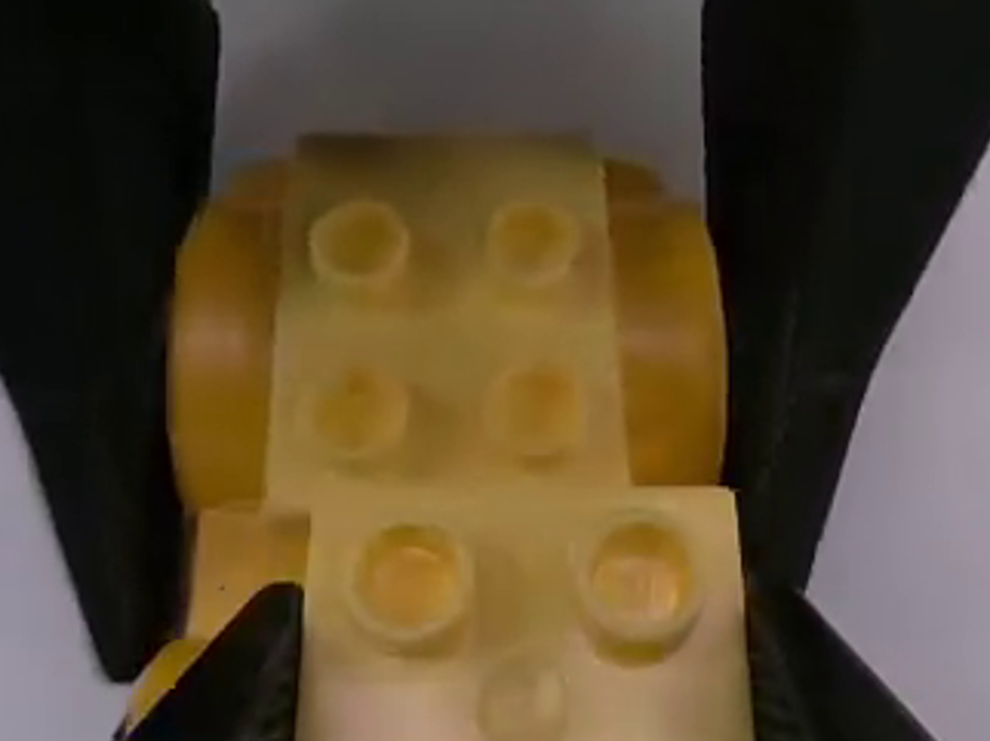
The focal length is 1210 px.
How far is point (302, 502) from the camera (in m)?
0.104
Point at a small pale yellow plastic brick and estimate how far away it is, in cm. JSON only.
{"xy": [524, 736], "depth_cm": 8.2}
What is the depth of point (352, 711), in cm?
8.3
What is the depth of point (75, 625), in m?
0.135
